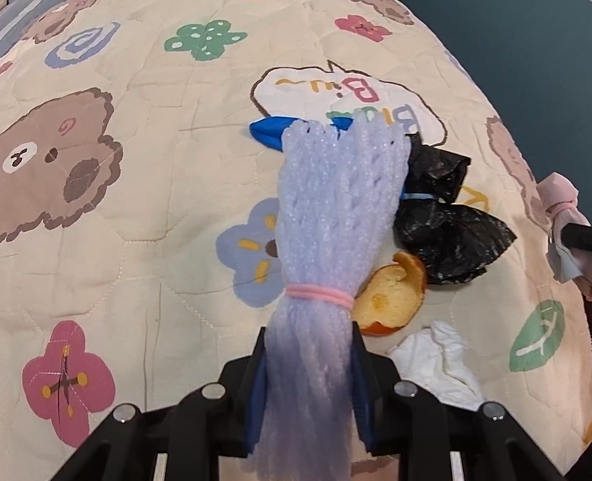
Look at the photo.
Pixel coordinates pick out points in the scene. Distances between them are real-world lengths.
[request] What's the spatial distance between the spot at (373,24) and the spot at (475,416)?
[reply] About 48.5 cm
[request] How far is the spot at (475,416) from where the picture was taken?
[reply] About 6.1 cm
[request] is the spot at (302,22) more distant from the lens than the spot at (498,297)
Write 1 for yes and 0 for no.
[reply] 1
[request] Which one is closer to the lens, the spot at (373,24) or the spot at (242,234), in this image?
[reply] The spot at (242,234)
